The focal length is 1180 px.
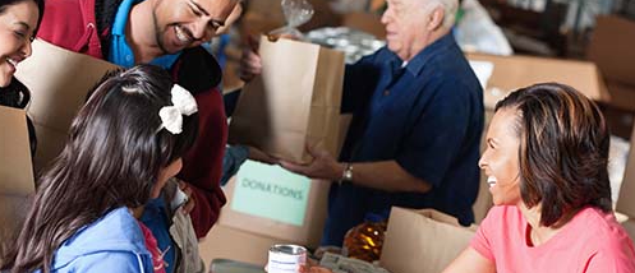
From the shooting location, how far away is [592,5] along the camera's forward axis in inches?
411

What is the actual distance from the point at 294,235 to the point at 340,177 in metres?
0.38

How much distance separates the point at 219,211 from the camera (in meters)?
2.84

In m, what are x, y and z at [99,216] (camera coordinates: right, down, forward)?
(-0.38, 0.14, 2.03)

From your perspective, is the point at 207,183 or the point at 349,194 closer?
the point at 207,183

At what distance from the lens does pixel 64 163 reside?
208 cm

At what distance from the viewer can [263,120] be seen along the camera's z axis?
10.4ft

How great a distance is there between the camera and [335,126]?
331 cm

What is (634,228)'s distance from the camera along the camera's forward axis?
12.1 ft

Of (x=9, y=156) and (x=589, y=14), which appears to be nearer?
(x=9, y=156)

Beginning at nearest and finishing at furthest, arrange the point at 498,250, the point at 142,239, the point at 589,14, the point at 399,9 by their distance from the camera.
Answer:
the point at 142,239, the point at 498,250, the point at 399,9, the point at 589,14

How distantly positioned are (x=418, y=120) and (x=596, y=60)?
186 inches

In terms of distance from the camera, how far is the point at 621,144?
6.31 metres

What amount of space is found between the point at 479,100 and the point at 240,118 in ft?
2.67

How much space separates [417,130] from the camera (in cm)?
357

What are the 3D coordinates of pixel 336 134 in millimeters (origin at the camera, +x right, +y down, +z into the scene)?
(55, -5, 3363)

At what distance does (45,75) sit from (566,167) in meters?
1.11

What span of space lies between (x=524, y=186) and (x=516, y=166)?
4cm

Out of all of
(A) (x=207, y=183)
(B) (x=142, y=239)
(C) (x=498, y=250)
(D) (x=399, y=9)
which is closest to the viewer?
(B) (x=142, y=239)

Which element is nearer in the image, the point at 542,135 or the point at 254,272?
the point at 542,135

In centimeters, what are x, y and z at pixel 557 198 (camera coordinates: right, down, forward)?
(44, 11, 215)

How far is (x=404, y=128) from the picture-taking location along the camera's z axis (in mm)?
3607

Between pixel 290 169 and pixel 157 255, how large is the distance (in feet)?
3.94
